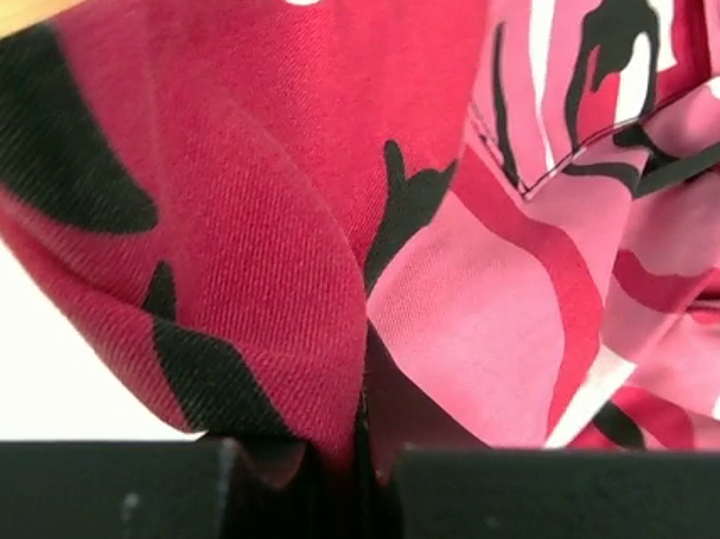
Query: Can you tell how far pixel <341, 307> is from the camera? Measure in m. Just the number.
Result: 0.095
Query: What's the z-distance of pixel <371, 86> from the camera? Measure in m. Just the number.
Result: 0.159
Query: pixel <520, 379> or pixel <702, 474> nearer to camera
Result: pixel <702, 474>
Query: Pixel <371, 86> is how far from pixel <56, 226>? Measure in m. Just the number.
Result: 0.089
